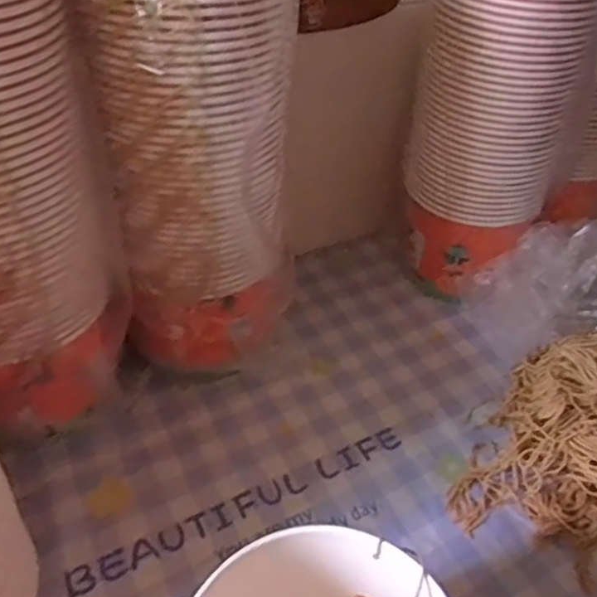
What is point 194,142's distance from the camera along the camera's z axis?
1.551 ft

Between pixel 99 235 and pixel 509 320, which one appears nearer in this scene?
pixel 99 235

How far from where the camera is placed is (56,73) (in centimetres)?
43.5

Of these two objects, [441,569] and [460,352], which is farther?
[460,352]

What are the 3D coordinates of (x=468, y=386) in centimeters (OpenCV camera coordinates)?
(18.8, 9.7, 69.7)

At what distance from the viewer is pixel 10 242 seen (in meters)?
0.453

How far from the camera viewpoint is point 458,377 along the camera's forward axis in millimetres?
704

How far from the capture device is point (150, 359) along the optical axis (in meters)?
0.653

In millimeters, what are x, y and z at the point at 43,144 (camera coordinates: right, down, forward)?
(-177, -108, 450)

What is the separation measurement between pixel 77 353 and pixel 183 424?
13.8 cm

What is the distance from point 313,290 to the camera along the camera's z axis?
2.643 feet

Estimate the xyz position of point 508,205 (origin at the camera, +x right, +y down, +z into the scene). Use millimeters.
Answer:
(233, -103, 677)

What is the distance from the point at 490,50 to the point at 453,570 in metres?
0.466

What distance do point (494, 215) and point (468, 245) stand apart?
44 millimetres

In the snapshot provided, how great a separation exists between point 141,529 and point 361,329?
12.39 inches

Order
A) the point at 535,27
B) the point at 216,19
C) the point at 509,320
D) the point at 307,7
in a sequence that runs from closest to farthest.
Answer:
the point at 216,19
the point at 535,27
the point at 307,7
the point at 509,320

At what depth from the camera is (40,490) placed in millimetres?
593

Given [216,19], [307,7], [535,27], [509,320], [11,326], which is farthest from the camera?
[509,320]

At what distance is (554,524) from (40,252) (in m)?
0.482

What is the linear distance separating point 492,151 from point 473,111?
0.050 m

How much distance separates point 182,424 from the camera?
641mm

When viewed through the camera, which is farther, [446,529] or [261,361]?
[261,361]

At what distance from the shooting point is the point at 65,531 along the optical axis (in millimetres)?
564
